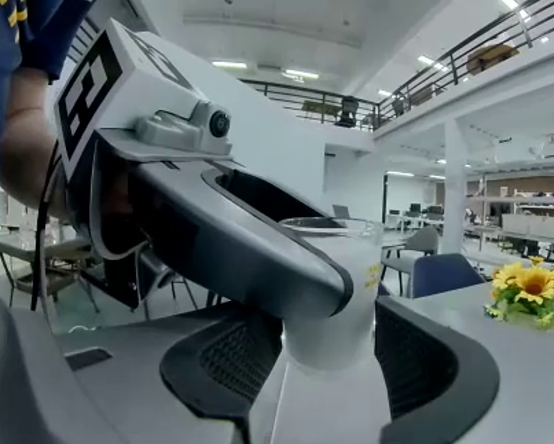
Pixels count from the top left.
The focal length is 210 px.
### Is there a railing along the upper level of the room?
Yes, a railing runs along the upper level.

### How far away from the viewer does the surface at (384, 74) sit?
446.2 cm from the camera.

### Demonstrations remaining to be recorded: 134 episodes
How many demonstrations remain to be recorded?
134 episodes

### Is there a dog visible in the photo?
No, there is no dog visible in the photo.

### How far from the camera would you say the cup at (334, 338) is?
Depth: 7.1 cm.

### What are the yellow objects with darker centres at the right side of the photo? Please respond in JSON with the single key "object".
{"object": "flowers"}

